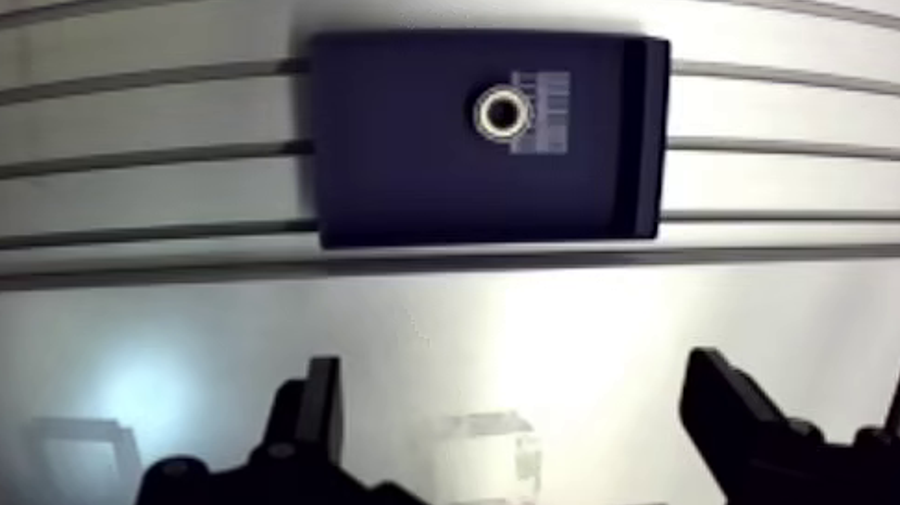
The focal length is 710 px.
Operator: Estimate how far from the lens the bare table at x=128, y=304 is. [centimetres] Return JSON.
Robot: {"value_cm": 44.7}
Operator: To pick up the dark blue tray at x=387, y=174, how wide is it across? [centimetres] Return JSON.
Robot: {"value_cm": 13.1}
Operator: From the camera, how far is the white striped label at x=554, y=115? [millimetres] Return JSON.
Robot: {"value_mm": 416}
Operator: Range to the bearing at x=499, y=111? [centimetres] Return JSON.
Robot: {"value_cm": 41.1}
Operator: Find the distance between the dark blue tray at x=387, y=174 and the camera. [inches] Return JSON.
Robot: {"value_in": 16.9}
